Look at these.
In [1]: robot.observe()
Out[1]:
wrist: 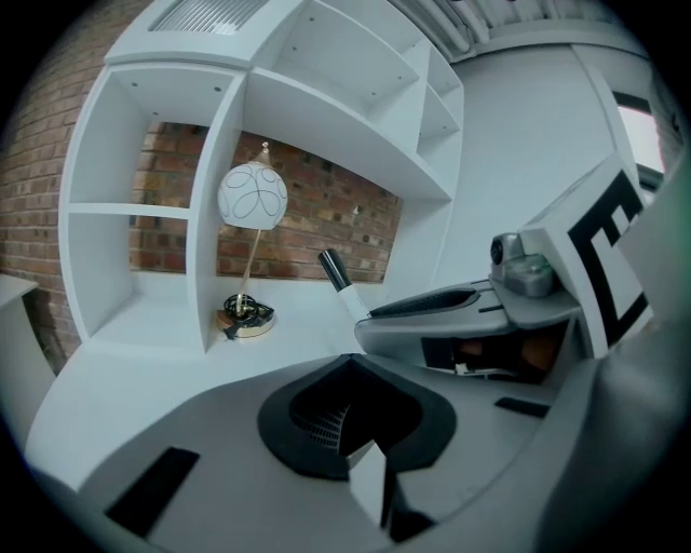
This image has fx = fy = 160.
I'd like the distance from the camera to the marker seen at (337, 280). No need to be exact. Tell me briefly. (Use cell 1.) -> That's 14 centimeters.
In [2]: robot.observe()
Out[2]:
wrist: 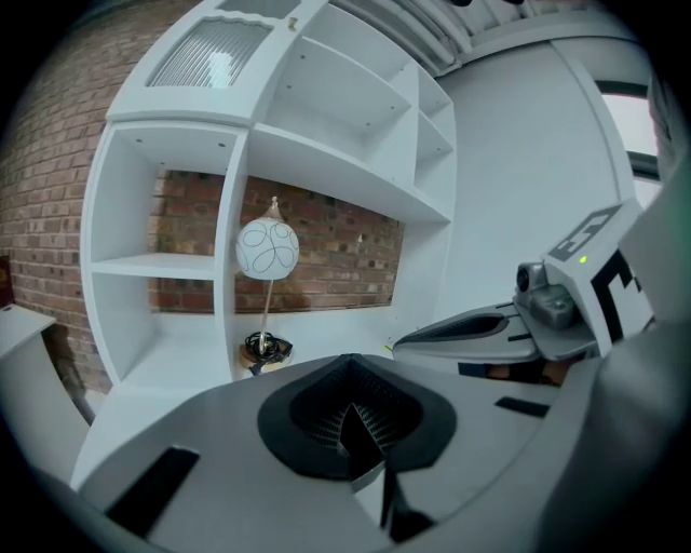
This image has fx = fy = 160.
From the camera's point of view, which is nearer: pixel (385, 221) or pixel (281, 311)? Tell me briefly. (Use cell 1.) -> That's pixel (281, 311).
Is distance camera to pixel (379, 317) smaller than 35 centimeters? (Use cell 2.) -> nope
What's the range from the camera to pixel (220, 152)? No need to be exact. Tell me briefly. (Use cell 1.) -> Estimated at 21 centimeters.
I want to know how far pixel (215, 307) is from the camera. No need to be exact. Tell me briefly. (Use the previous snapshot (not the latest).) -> I'd estimate 37 centimeters.
